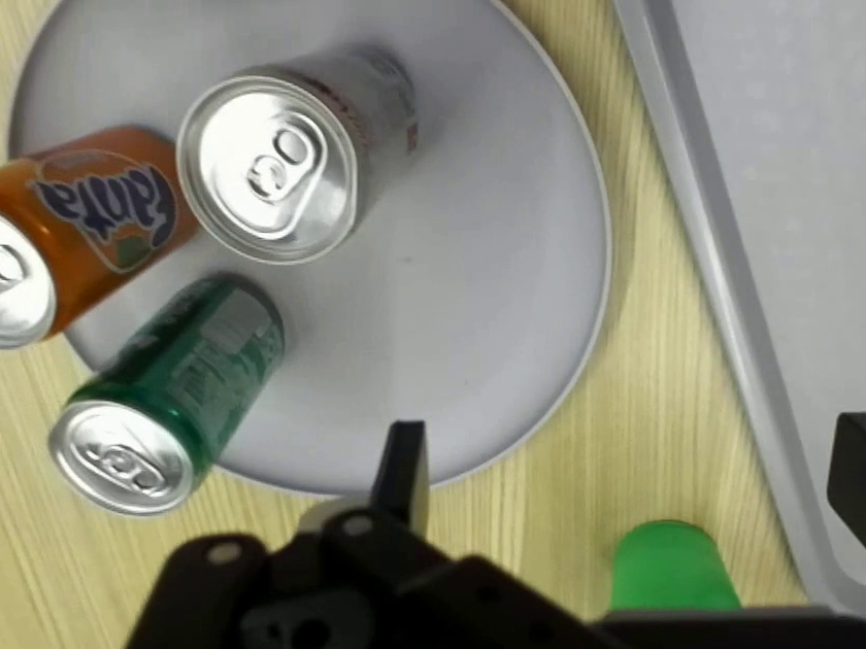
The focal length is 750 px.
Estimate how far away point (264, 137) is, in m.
0.214
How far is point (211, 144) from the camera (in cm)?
21.8
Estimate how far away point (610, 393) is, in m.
0.365
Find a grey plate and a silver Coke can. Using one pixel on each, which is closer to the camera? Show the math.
Grey plate: at (442, 315), depth ≈ 35.0 cm
Silver Coke can: at (300, 132), depth ≈ 21.2 cm
Comparison: 21.2 < 35.0
Answer: silver Coke can
